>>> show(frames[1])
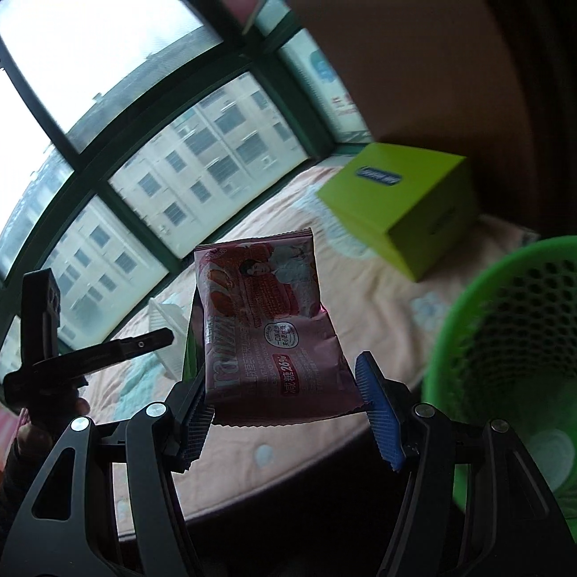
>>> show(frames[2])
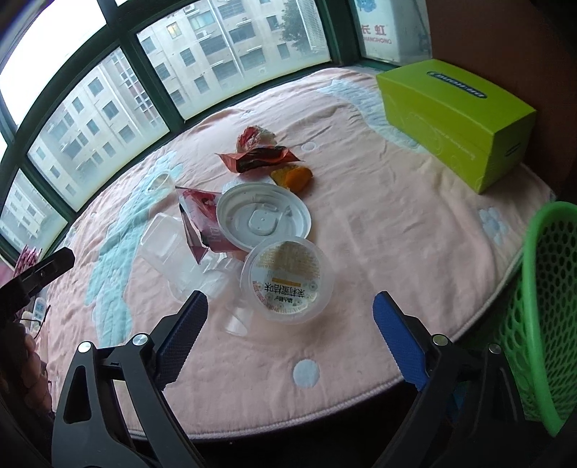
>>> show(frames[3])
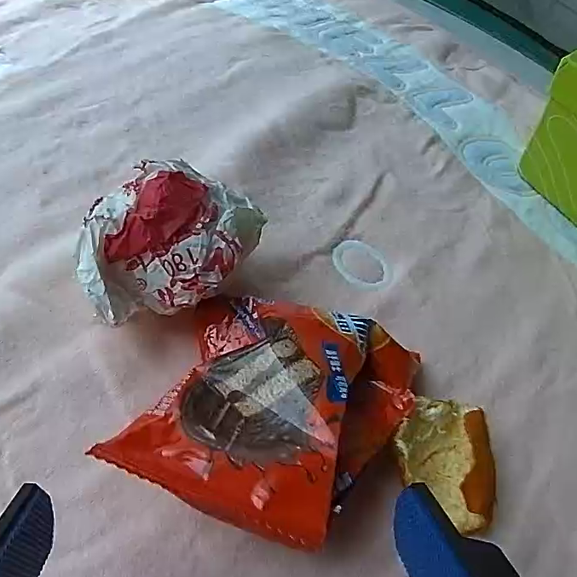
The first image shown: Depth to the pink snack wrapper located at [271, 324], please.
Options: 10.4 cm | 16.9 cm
10.4 cm
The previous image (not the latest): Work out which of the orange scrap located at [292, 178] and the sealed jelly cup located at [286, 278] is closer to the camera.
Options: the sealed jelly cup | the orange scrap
the sealed jelly cup
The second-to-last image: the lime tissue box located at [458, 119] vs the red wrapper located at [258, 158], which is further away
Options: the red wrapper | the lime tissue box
the red wrapper
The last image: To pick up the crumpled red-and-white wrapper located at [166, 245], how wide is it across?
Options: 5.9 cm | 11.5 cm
5.9 cm
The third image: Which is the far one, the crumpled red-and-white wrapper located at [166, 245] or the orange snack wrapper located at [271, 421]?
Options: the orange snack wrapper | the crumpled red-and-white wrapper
the crumpled red-and-white wrapper
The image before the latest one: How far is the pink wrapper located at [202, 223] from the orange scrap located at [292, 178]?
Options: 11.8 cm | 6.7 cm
11.8 cm
